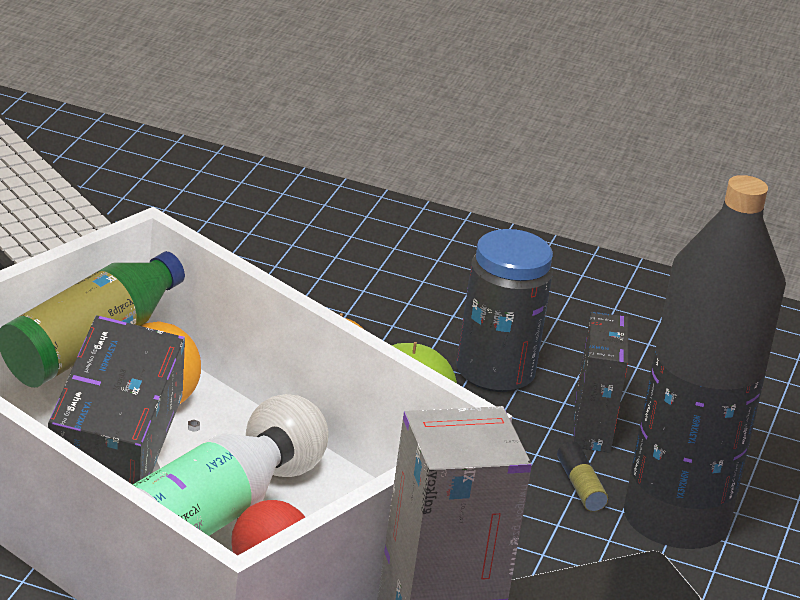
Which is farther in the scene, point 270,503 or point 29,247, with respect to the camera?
point 29,247

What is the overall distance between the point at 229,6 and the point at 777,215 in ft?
3.377

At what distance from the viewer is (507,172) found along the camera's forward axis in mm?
3856

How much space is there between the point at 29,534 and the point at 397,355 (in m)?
0.322

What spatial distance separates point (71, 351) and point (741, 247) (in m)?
0.537

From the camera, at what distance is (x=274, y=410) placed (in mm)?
1986

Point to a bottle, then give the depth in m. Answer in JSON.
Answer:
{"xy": [75, 310], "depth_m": 1.996}

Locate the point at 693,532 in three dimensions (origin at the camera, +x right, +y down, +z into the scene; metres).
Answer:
(0.235, 0.186, 1.995)

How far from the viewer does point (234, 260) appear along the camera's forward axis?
2.069 meters

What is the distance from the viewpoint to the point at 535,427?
2.125 m

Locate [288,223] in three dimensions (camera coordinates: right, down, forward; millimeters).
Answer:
(-106, -73, 2370)

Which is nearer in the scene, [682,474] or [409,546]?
[409,546]

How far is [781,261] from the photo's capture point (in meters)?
3.718

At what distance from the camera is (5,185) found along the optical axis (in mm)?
2341

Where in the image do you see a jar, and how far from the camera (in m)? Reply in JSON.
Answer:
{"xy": [505, 310], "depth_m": 2.114}

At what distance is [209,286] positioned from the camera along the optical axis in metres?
2.092

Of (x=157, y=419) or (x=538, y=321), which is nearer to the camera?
(x=157, y=419)

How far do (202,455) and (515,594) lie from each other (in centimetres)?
26.3

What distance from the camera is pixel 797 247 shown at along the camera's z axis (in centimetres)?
376.0
